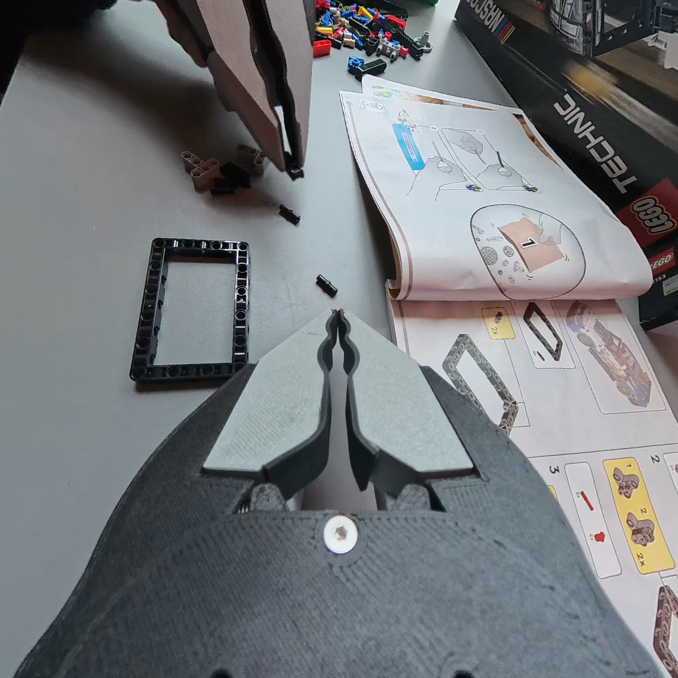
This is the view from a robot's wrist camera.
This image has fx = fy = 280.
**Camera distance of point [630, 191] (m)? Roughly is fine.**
0.25

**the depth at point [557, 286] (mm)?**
189

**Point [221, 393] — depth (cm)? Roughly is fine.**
8

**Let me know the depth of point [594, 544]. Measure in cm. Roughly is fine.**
15

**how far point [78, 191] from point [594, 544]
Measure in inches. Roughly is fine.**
15

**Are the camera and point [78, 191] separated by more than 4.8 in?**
Yes.

